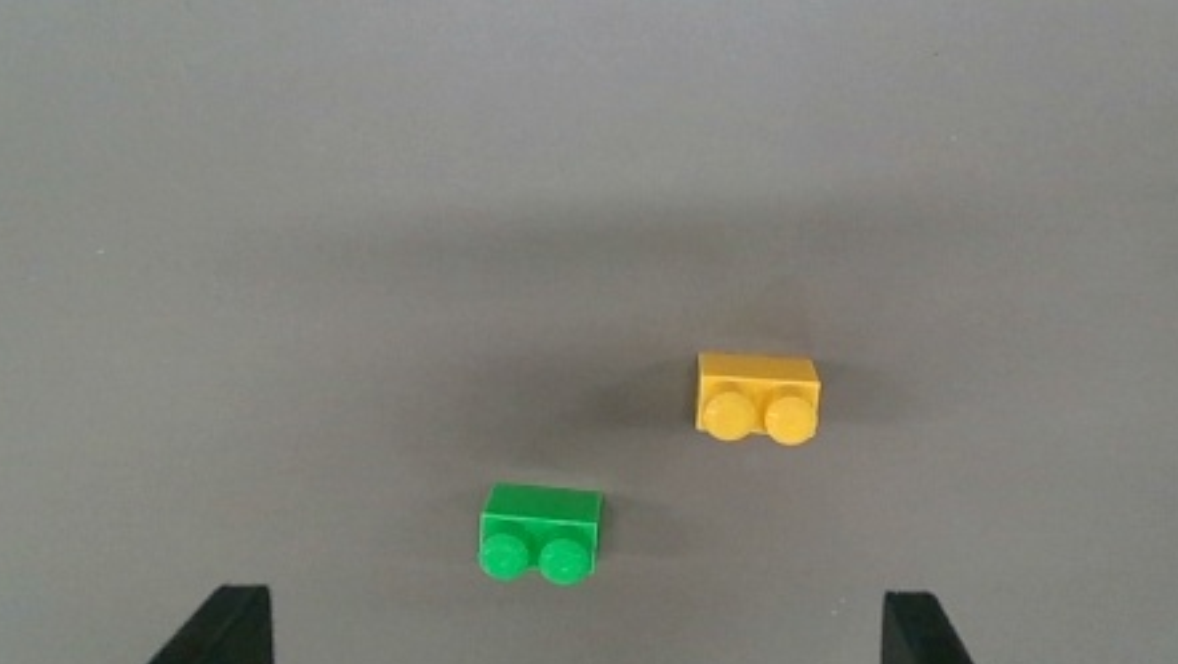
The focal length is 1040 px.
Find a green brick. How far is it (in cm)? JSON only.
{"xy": [537, 529], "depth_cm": 55.0}
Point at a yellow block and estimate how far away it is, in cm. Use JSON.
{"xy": [750, 396], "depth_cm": 53.1}
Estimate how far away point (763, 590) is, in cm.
59.9
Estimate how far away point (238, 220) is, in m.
0.55
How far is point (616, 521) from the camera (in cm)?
59.0
